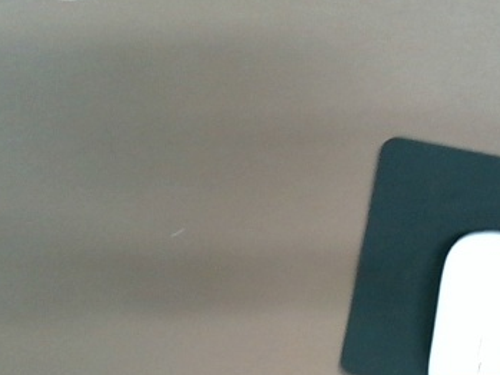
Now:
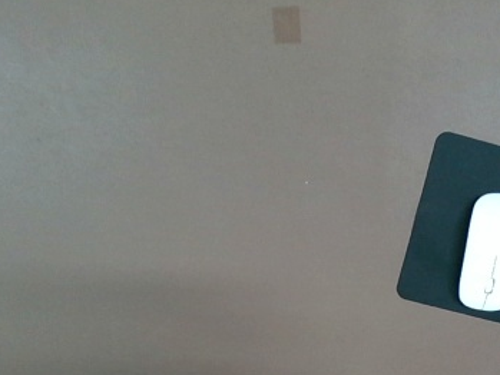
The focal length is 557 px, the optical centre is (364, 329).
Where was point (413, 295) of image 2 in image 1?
[364, 370]
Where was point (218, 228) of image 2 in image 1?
[61, 306]
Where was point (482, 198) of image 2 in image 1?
[460, 241]
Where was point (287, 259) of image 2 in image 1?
[173, 339]
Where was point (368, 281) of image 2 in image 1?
[297, 359]
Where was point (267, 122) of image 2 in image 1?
[93, 143]
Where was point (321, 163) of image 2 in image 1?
[196, 202]
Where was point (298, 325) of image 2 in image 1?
out of view
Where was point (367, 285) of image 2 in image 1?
[296, 364]
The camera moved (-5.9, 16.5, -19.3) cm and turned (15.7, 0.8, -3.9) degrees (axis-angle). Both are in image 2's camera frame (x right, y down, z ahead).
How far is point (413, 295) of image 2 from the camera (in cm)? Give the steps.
Same point in image 1: (364, 370)
Lens distortion: small
Without the rotation = (364, 370) rotated by (-15.7, -0.8, 3.9) degrees = (348, 530)
Shift in y = 530 − 295 = 235 px
Pixels from centre = 530 − 329 = 201 px
Depth = (focal length × move down − pixels from centre × move ahead) ÷ shift = (557 × 16.5 − 201 × (-19.3)) ÷ 235 = (9190.5 − (-3879.3)) ÷ 235 = 13069.8 ÷ 235 = 55.6 cm
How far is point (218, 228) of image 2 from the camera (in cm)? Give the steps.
Same point in image 1: (61, 306)
Lens distortion: small
Without the rotation = (61, 306) rotated by (-15.7, -0.8, 3.9) degrees = (41, 439)
Shift in y = 439 − 228 = 211 px
Pixels from centre = 439 − 329 = 110 px
Depth = (focal length × move down − pixels from centre × move ahead) ÷ shift = (557 × 16.5 − 110 × (-19.3)) ÷ 211 = (9190.5 − (-2123)) ÷ 211 = 11313.5 ÷ 211 = 53.6 cm
